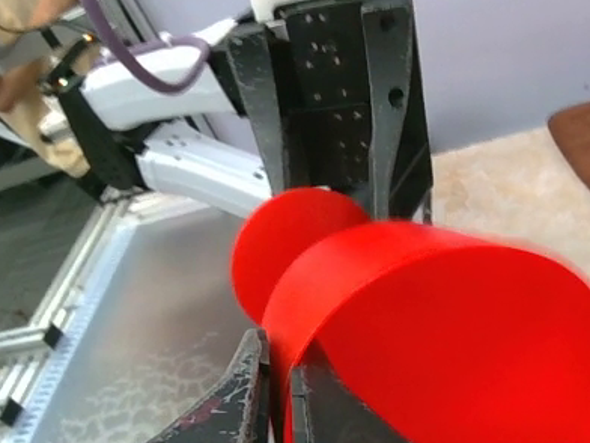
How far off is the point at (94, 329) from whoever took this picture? 0.787 metres.
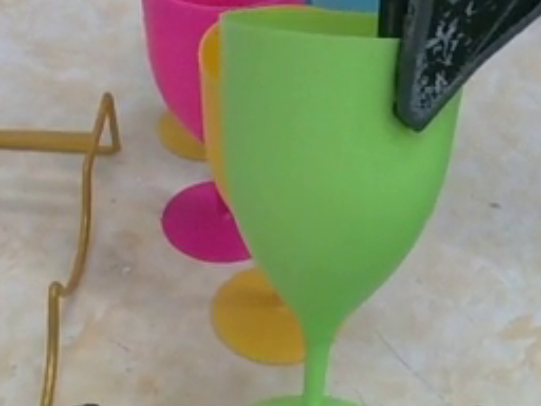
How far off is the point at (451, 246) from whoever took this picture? 0.517 metres.
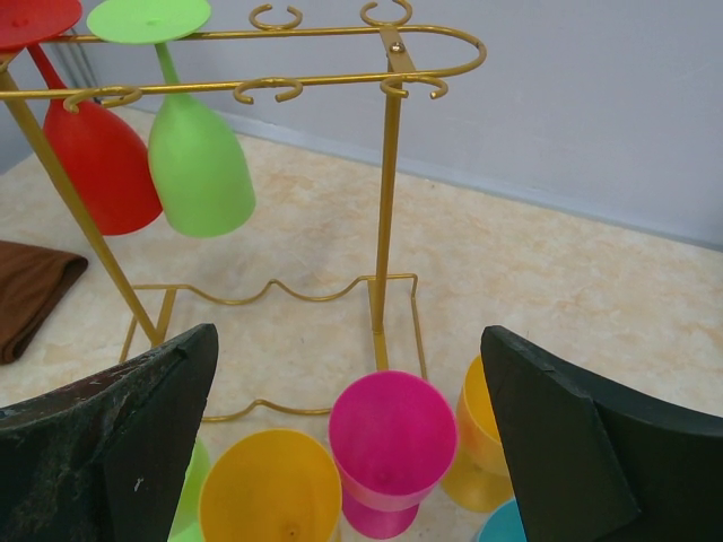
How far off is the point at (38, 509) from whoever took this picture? 0.066 metres.
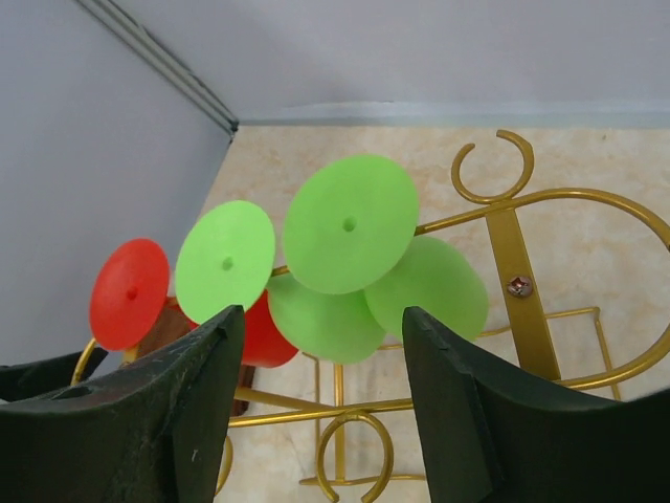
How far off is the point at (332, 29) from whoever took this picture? 0.565 metres.
